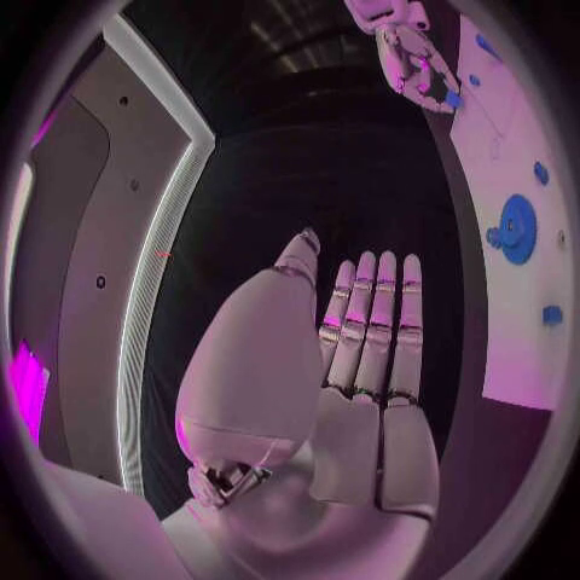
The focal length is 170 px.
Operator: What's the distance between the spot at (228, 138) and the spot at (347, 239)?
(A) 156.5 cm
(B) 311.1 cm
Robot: A
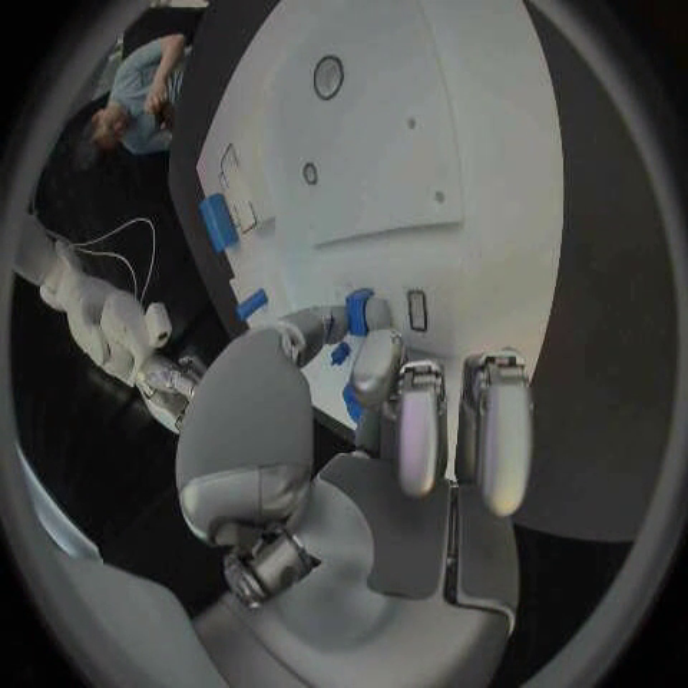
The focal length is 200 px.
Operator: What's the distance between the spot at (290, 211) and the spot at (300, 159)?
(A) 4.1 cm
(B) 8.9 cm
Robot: A
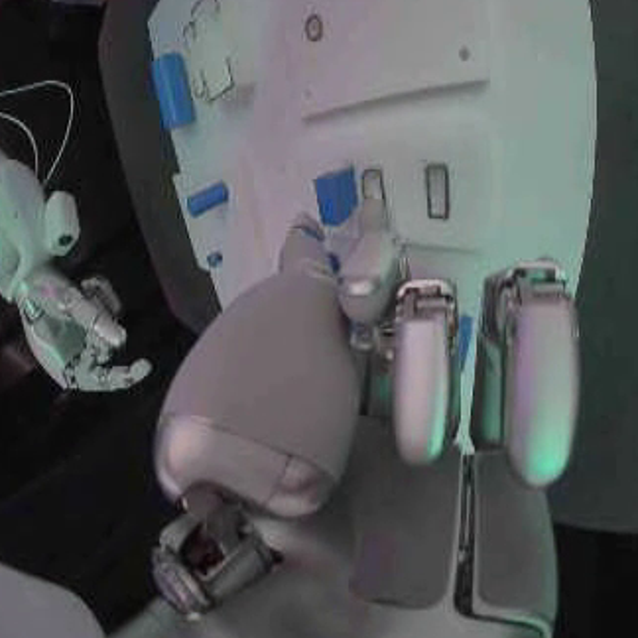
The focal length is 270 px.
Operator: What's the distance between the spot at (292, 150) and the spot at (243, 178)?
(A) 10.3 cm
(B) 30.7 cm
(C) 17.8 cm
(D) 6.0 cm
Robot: D
